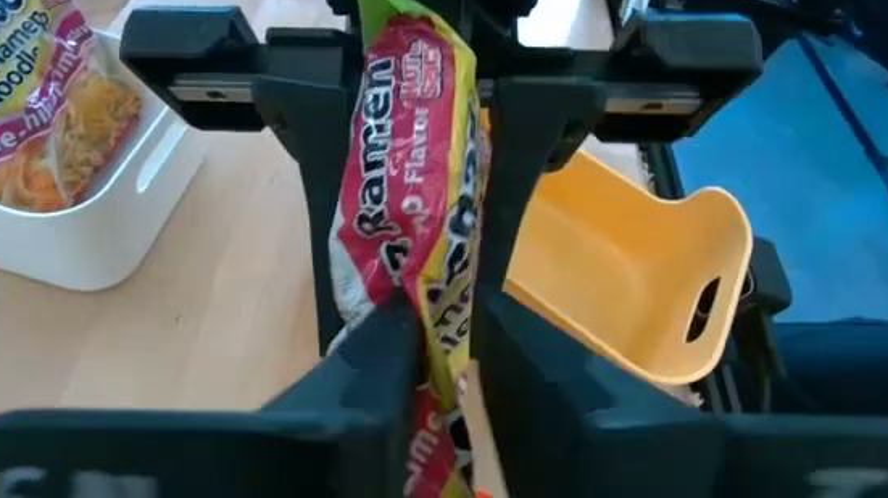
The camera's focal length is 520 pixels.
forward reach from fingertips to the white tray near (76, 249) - 4.5 inches
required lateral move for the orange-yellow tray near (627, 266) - right
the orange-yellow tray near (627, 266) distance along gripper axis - 8.6 inches
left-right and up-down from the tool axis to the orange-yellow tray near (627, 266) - right 5.7 inches and down 3.8 inches
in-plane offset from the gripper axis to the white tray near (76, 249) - left 6.0 inches and down 1.5 inches
